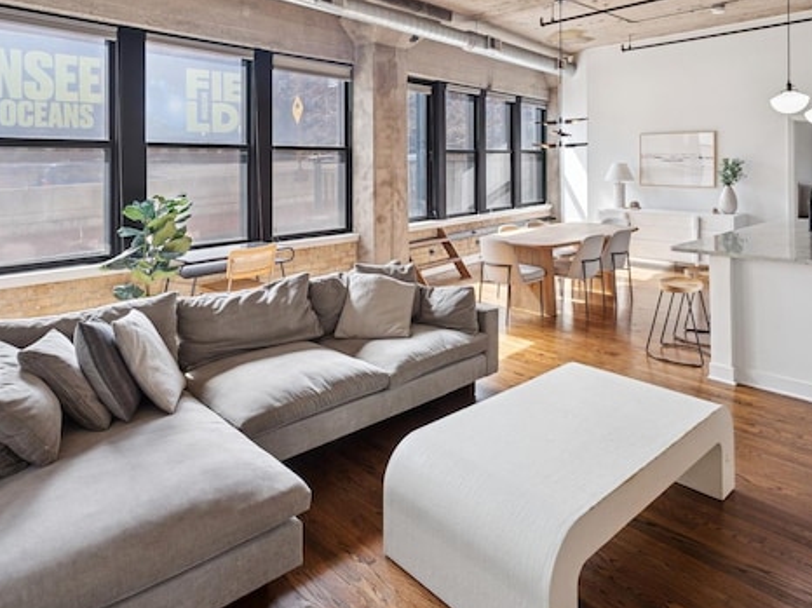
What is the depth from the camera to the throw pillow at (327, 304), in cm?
397.5
